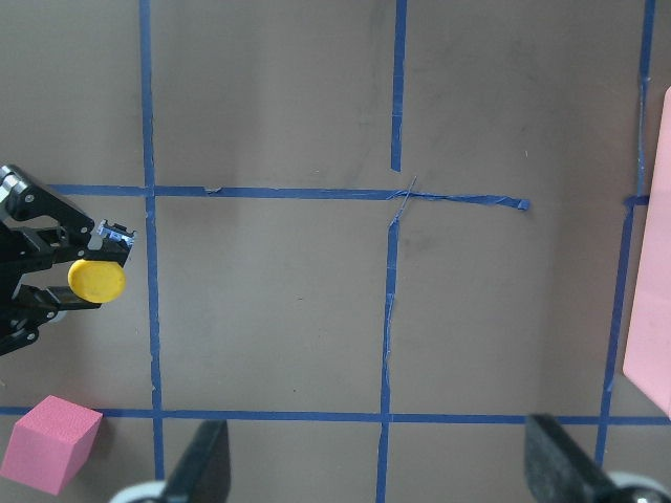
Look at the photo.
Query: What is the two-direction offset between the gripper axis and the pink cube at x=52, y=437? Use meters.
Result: 0.284 m to the left; 0.148 m down.
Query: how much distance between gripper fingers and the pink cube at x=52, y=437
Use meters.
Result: 0.427 m.
